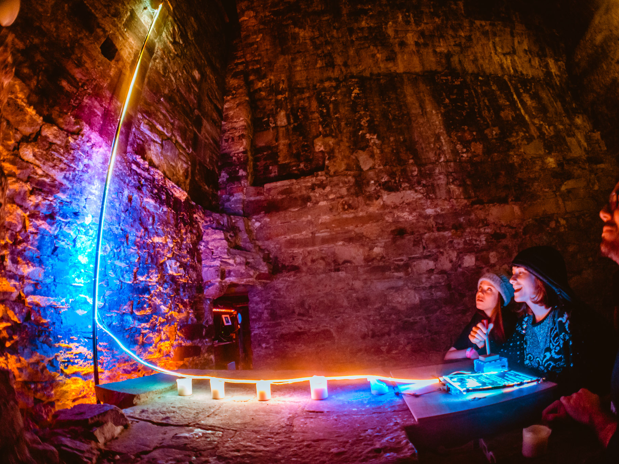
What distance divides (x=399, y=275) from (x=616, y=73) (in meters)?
4.25

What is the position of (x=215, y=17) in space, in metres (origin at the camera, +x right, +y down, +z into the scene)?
(-1.60, -3.63, 4.88)

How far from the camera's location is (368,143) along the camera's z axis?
4298mm

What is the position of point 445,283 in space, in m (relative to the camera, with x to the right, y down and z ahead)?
(1.77, 0.67, 3.79)

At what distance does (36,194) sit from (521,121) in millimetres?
5715

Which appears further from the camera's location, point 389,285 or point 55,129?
point 389,285

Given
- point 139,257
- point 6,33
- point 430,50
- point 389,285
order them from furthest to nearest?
point 430,50 > point 389,285 > point 139,257 > point 6,33

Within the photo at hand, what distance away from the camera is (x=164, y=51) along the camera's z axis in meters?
3.48

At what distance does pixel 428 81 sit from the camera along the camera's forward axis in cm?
460

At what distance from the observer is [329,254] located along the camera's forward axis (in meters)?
3.99

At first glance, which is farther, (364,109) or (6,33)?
(364,109)

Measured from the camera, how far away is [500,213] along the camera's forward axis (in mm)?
3952

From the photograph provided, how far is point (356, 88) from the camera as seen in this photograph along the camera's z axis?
4605mm

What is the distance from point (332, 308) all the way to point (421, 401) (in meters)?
2.13

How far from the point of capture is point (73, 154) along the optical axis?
2.19m

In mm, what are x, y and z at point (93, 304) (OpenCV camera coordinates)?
(-1619, 542, 2146)

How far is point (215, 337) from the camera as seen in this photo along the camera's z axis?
432 centimetres

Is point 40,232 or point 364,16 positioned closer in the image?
point 40,232

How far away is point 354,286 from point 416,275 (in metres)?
0.82

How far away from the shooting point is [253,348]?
385cm

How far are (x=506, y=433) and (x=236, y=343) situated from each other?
433 cm

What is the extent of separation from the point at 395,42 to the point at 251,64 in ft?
7.95

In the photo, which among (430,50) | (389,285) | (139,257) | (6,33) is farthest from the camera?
(430,50)
